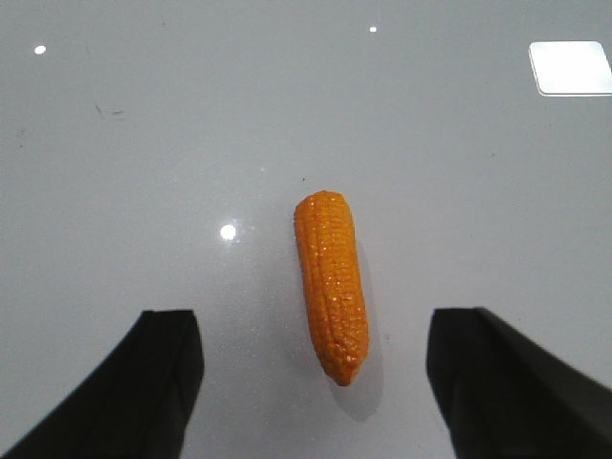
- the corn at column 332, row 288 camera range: 30 cm
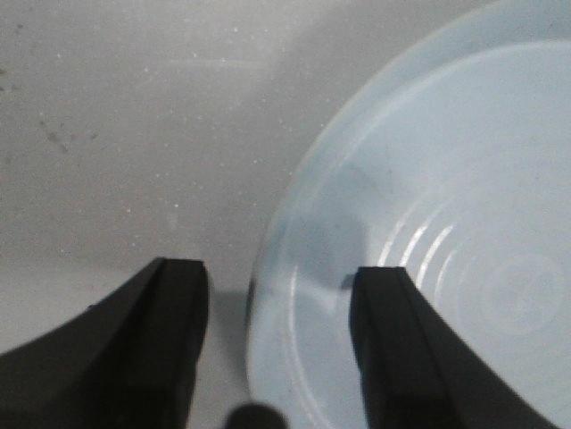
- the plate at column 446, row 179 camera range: 13 cm
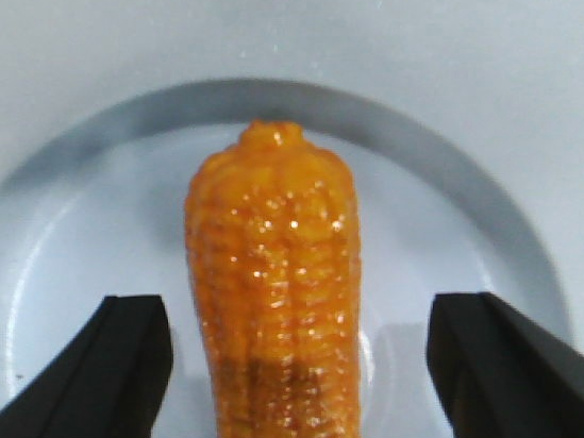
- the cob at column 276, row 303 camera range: 11 cm
